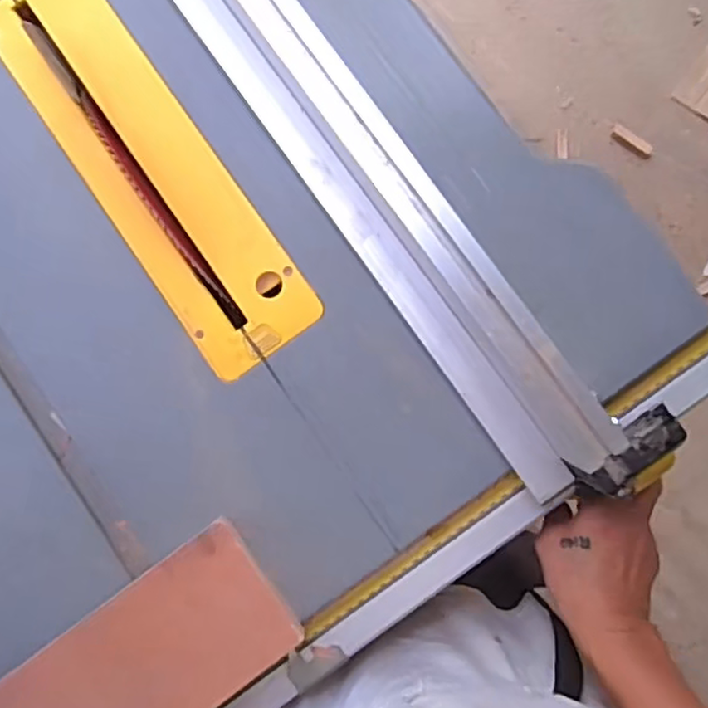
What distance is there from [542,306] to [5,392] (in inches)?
16.25

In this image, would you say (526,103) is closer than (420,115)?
No

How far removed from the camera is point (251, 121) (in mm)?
479

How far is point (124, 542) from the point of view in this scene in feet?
1.671

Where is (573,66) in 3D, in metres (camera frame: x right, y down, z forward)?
(0.421, -0.554, 1.234)

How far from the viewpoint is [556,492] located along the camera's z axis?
46.4cm

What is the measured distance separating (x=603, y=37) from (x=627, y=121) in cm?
16.5

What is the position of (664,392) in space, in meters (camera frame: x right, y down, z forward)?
(0.223, 0.026, 0.479)

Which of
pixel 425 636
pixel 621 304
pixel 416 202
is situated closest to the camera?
pixel 416 202

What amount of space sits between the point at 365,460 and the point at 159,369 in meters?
0.169

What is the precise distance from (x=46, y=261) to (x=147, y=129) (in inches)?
5.06

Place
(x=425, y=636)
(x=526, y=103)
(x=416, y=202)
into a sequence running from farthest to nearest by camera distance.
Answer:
1. (x=526, y=103)
2. (x=425, y=636)
3. (x=416, y=202)

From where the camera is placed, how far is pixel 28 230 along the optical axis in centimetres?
50.6

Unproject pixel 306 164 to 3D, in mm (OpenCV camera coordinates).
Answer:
(-35, -140, 478)

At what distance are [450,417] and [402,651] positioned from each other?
0.631ft

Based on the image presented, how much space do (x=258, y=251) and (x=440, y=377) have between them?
0.163 metres

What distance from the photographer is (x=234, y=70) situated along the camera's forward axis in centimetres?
47.5

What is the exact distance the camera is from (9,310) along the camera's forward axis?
51.3 cm

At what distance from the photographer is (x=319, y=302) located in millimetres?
490

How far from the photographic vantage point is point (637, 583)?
481 millimetres

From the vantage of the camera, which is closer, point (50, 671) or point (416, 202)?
point (416, 202)

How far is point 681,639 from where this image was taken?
1.157m

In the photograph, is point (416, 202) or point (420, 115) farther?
point (420, 115)
